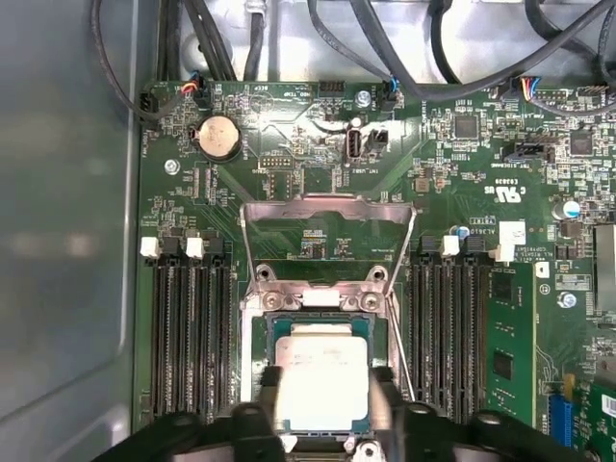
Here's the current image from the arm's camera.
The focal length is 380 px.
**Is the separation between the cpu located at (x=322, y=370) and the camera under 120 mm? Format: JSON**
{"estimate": false}

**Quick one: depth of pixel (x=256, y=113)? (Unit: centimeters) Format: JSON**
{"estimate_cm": 19.0}

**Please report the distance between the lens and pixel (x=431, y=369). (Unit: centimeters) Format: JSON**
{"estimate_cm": 18.2}

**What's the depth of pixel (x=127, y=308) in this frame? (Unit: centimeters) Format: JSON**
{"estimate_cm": 18.0}

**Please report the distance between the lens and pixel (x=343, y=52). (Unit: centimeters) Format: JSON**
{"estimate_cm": 14.5}

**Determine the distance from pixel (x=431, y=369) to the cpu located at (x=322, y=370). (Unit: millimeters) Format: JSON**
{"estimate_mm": 53}

